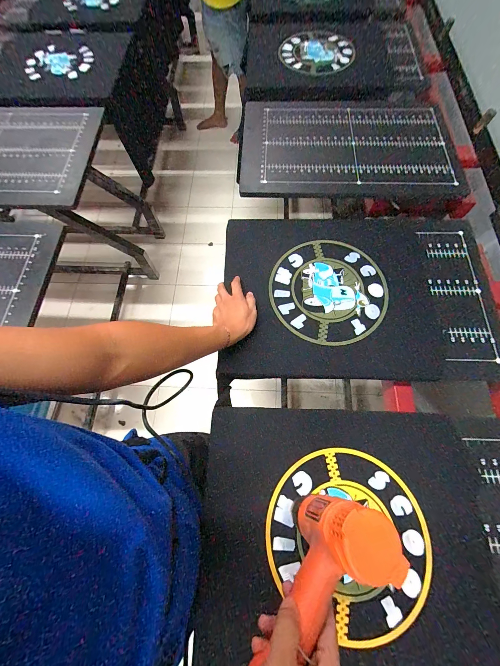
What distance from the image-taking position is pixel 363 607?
41.4 cm

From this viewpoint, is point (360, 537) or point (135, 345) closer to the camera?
point (360, 537)

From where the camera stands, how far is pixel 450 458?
472 millimetres

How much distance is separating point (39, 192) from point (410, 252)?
3.402ft

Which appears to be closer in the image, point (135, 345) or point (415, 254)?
point (135, 345)

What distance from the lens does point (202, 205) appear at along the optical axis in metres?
2.005

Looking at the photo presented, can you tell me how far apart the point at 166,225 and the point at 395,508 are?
6.821ft

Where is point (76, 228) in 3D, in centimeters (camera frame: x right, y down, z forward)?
(-81.5, -49.1, 124.2)

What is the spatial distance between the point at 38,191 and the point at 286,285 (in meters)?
0.784

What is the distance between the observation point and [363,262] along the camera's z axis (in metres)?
0.629

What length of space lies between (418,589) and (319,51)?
153.5 centimetres

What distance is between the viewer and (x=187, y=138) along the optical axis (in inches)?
86.62

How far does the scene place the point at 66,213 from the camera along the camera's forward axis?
1195 mm

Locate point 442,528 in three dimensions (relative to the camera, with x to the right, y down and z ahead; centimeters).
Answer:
(32.2, 32.9, 44.3)

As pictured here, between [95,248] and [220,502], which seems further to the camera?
[95,248]

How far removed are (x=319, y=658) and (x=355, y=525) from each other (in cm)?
10.7

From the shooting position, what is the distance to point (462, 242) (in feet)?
2.103

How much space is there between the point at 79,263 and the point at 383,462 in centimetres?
204.3

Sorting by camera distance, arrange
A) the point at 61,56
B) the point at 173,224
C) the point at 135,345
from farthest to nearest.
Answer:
1. the point at 173,224
2. the point at 61,56
3. the point at 135,345

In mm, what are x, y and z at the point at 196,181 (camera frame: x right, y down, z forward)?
(-411, -1162, 2028)

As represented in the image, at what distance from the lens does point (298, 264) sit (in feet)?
2.072

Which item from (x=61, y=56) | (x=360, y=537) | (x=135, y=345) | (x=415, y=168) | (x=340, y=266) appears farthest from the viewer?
(x=61, y=56)

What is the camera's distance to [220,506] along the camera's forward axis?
0.436 m
